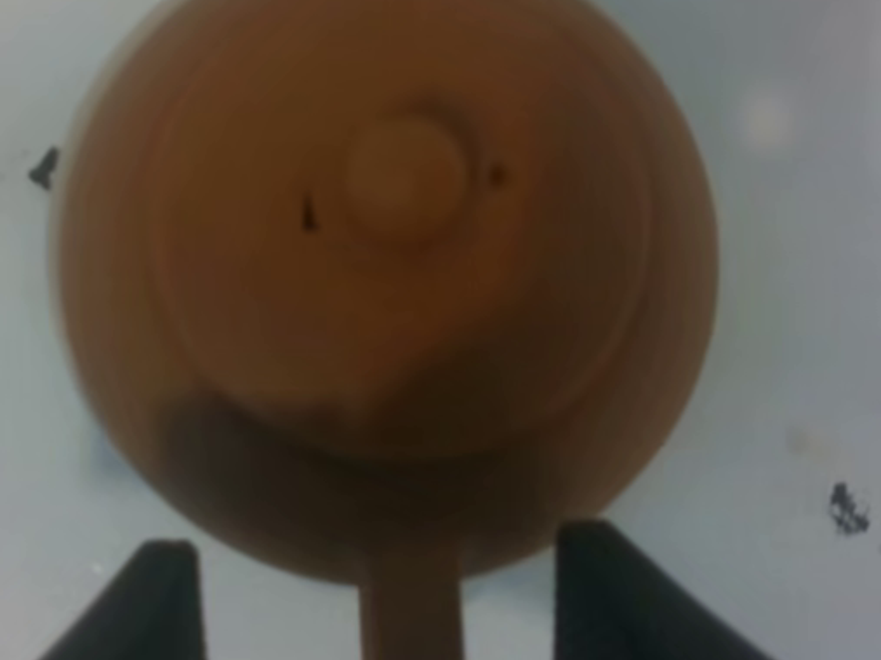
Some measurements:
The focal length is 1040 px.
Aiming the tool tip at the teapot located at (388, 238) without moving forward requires 6mm right and 21mm up.
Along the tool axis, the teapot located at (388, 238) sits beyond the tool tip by 61mm.
